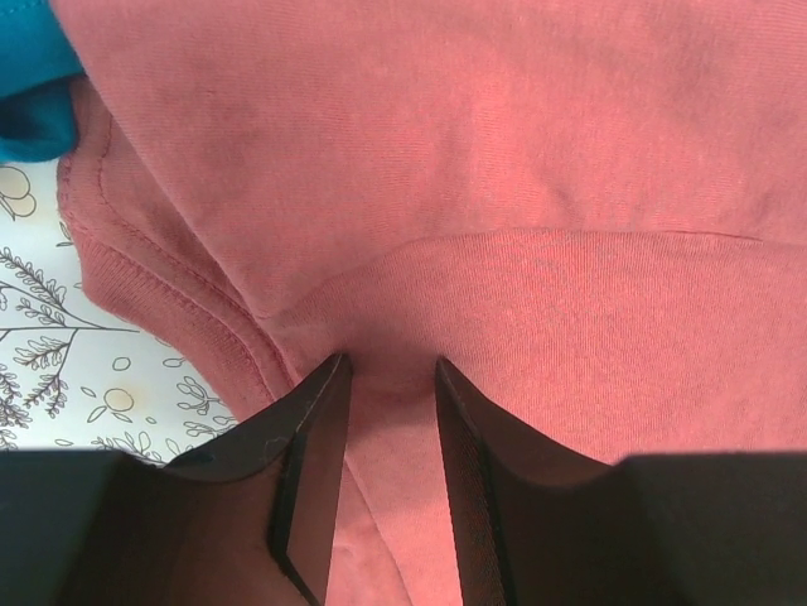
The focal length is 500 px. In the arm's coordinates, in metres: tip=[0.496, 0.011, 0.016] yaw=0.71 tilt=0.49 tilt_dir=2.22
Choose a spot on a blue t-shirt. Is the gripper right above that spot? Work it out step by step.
Blue t-shirt: pixel (38, 57)
Spot straight below the gripper: (389, 367)
Error right in the picture ≈ -0.074 m
Error up in the picture ≈ 0.082 m
Picture right, in the arm's axes = (cos(yaw), sin(yaw)) = (cos(0.71), sin(0.71)) = (0.758, 0.652)
Picture up, in the arm's axes = (-sin(yaw), cos(yaw)) = (-0.652, 0.758)
Move = error right * picture right + error up * picture up = -0.074 * (0.758, 0.652) + 0.082 * (-0.652, 0.758) = (-0.110, 0.014) m
New position = tip + move = (0.496, 0.011) + (-0.110, 0.014) = (0.386, 0.025) m
Length of the move = sqrt((-0.110)^2 + 0.014^2) = 0.111 m
Lined up (within 0.02 m)? 0.111 >= 0.02, so no
